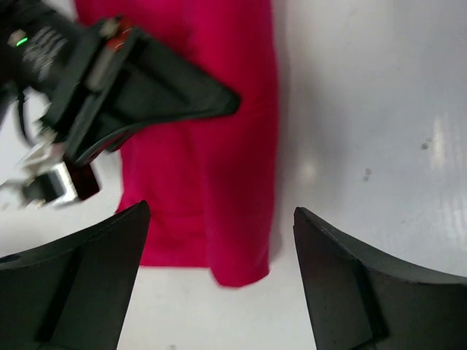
Distance from the fingertips to the red cloth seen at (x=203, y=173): 66 mm.
